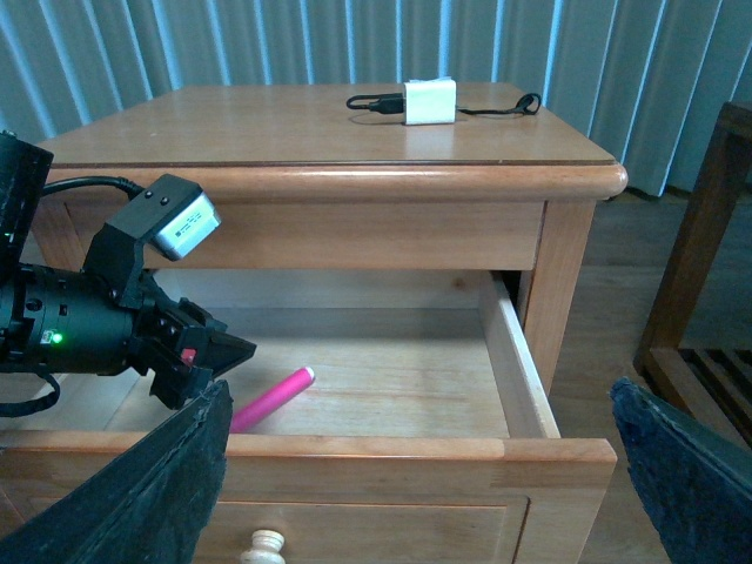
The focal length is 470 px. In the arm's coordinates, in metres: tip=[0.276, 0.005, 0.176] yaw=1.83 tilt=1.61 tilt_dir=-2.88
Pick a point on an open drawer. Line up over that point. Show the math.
Open drawer: pixel (516, 364)
Going straight down, the gripper lands: below the image
Offset right in the image ≈ 0.092 m
Offset up in the image ≈ 0.209 m
Image right, in the arm's axes = (cos(yaw), sin(yaw)) = (cos(1.83), sin(1.83)) = (-0.256, 0.967)
Image up, in the arm's axes = (-sin(yaw), cos(yaw)) = (-0.967, -0.256)
Move = offset right × image right + offset up × image up = 0.092 × (-0.256, 0.967) + 0.209 × (-0.967, -0.256) = (-0.226, 0.035) m
Goal = tip + move = (0.276, 0.005) + (-0.226, 0.035) = (0.050, 0.040) m
Distance to move = √((-0.226)² + 0.035²) = 0.229 m
Lined up to begin with (within 0.02 m)? 0.229 ≥ 0.02, so no
